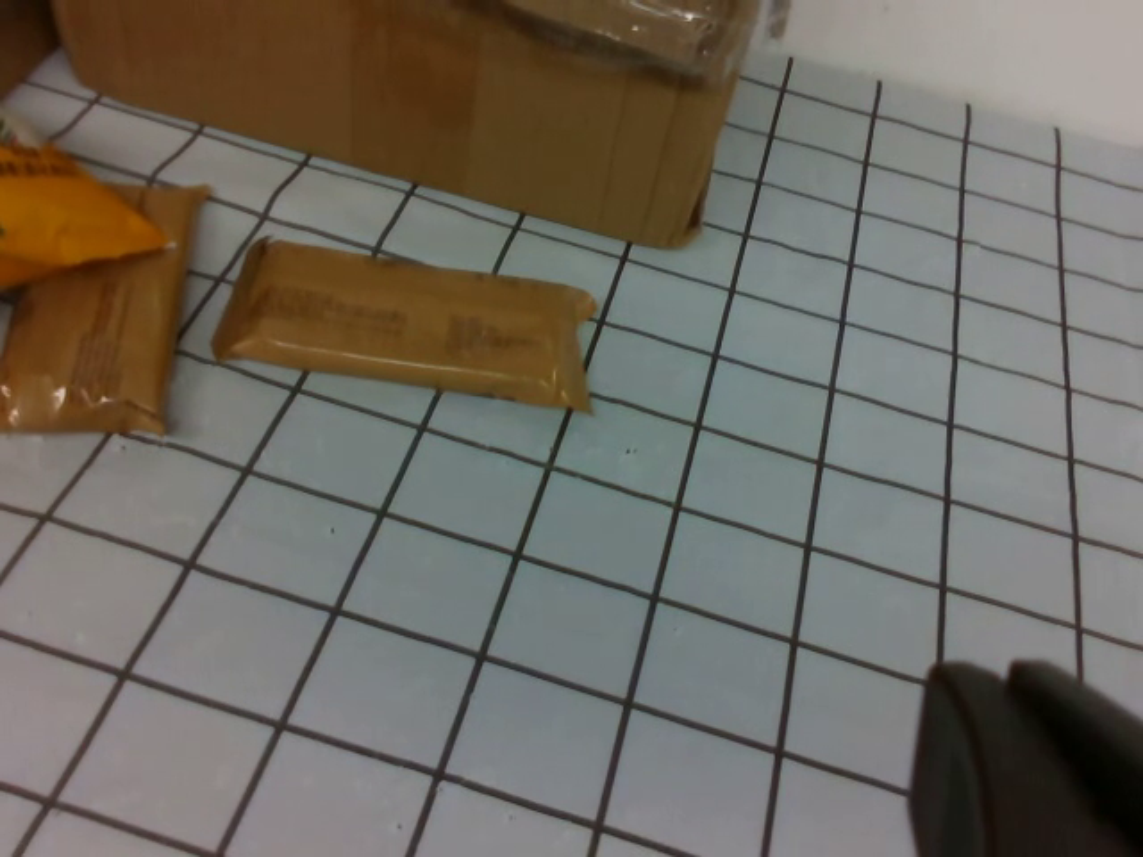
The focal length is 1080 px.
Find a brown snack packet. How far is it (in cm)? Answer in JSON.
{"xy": [311, 307], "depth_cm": 39.4}
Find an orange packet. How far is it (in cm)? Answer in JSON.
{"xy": [61, 222], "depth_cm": 37.2}
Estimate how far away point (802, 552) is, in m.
0.381
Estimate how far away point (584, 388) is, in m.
0.405
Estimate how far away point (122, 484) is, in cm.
35.8
